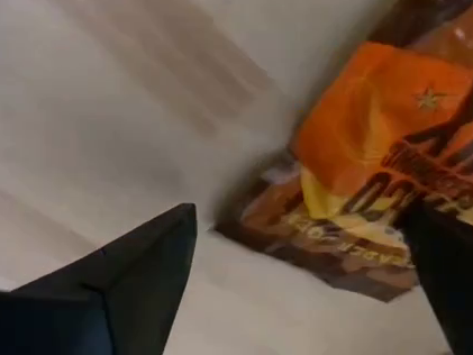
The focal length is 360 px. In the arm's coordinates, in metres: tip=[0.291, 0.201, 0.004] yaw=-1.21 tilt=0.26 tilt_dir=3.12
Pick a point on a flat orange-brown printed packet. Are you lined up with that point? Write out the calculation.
Flat orange-brown printed packet: at (447, 164)
Where the gripper would land: (305, 209)
Gap right in the picture ~ 0.035 m
Gap up in the picture ~ 0.022 m
Picture right, in the arm's axes = (cos(yaw), sin(yaw)) = (cos(-1.21), sin(-1.21)) = (0.353, -0.936)
Picture up, in the arm's axes = (-sin(yaw), cos(yaw)) = (0.936, 0.353)
Move = gap right * picture right + gap up * picture up = 0.035 * (0.353, -0.936) + 0.022 * (0.936, 0.353) = (0.033, -0.025) m
New position = tip + move = (0.291, 0.201) + (0.033, -0.025) = (0.324, 0.176) m
Length of the move = sqrt(0.033**2 + (-0.025)**2) = 0.041 m
Lined up (within 0.02 m)? 0.041 >= 0.02, so no
